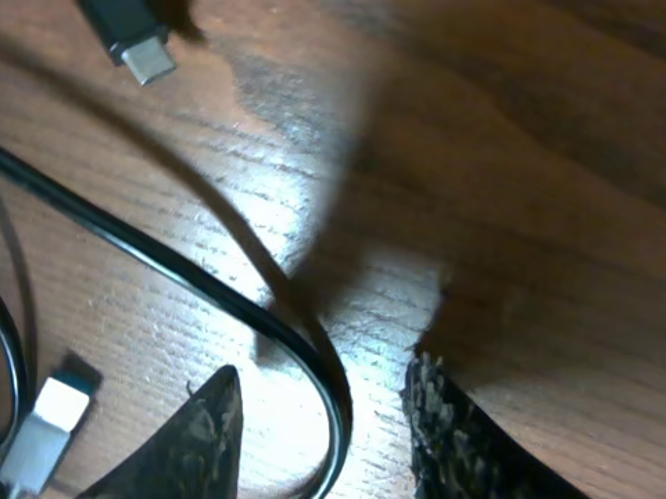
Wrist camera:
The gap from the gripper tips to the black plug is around 0.080 meters.
